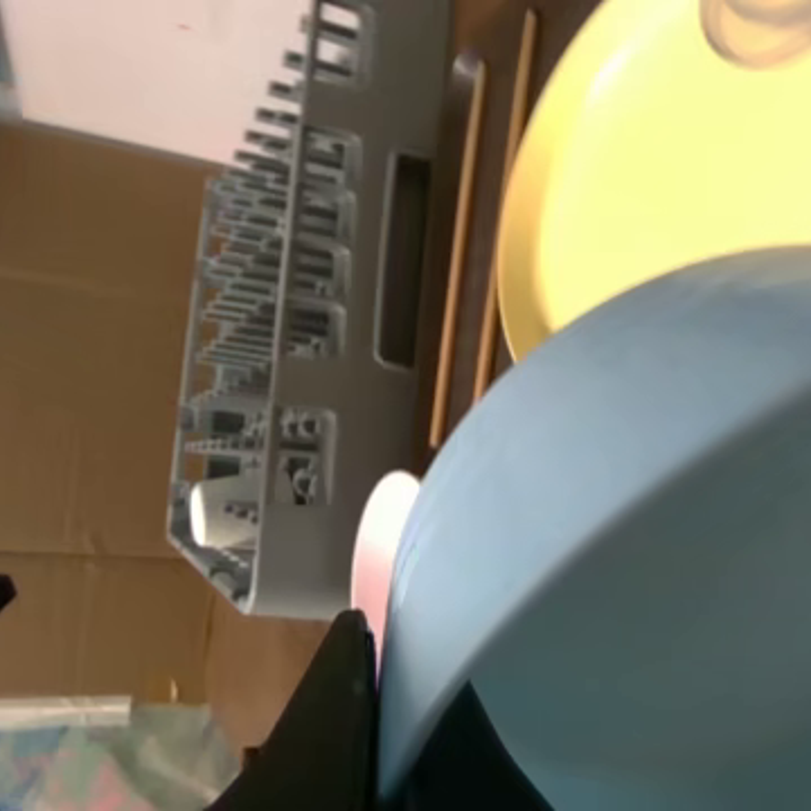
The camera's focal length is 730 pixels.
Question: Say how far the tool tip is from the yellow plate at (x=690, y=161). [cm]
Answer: approx. 25.2cm

